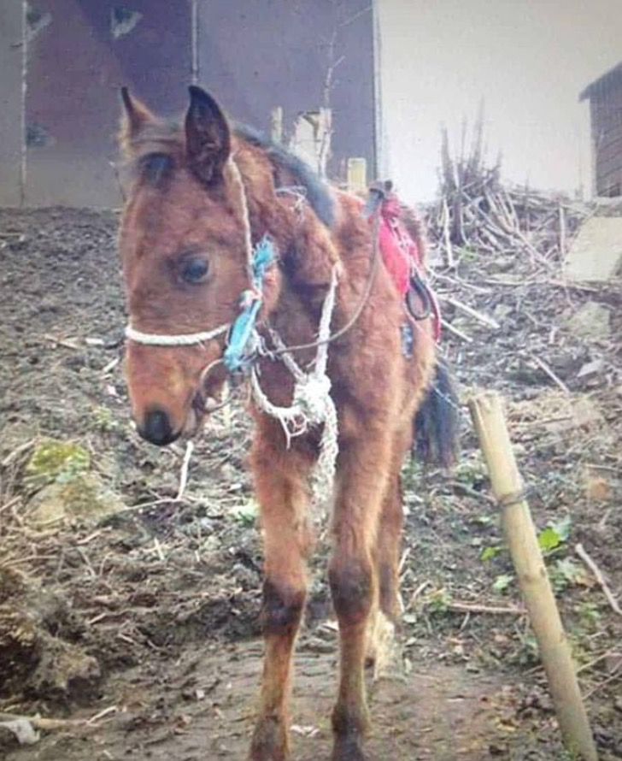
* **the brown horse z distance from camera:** 2.62 m
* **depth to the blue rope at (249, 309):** 2.44 m
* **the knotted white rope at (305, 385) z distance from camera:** 2.54 m
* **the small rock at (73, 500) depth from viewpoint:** 3.26 m
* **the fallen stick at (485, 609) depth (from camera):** 3.03 m
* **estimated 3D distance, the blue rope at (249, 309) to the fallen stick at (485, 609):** 0.94 m
